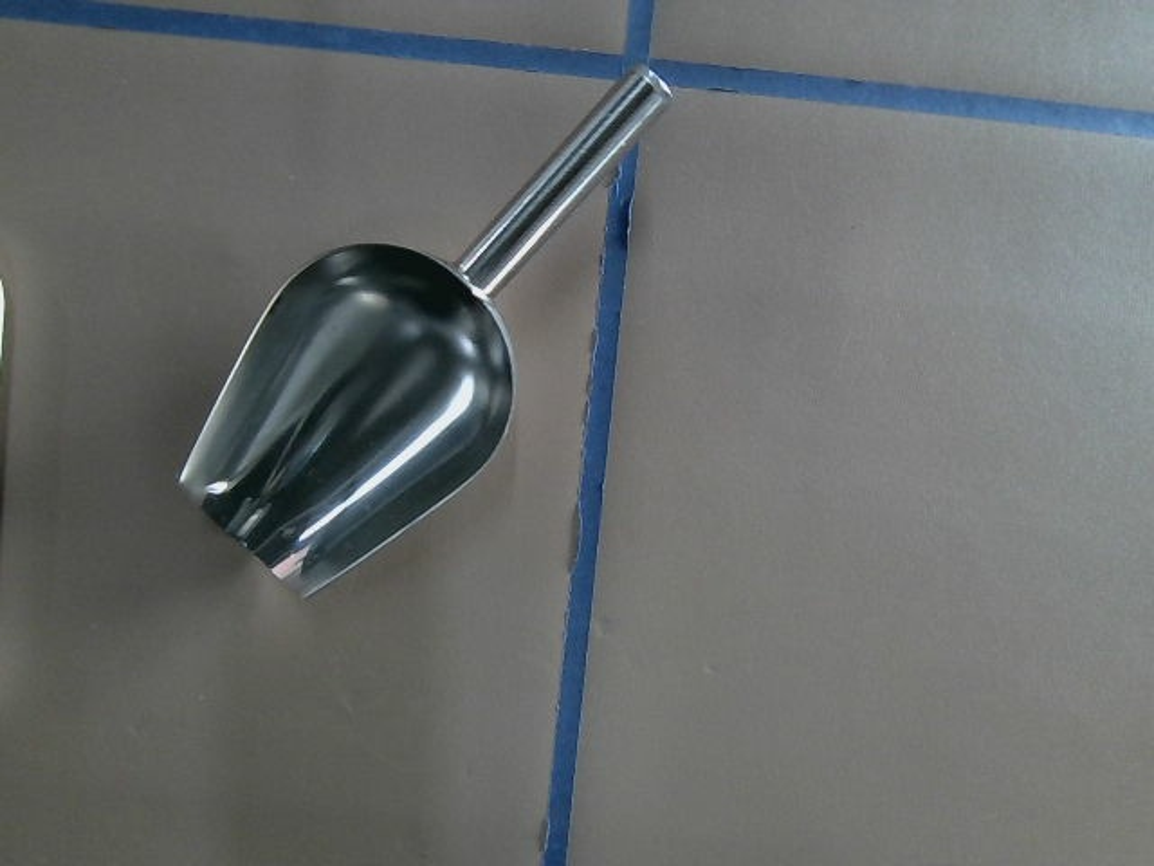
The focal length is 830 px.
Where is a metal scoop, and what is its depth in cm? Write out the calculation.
Location: (366, 397)
Edge pixels: (240, 542), (648, 69)
Apparent size = √((648 − 240)² + (542 − 69)²) = 625 px
Physical size ≈ 23.2 cm
Depth = focal length × physical size ÷ apparent size = 830 × 23.2 ÷ 625 = 30.8 cm
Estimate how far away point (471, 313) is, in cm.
30.0
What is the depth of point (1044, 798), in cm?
35.7
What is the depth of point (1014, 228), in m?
0.341
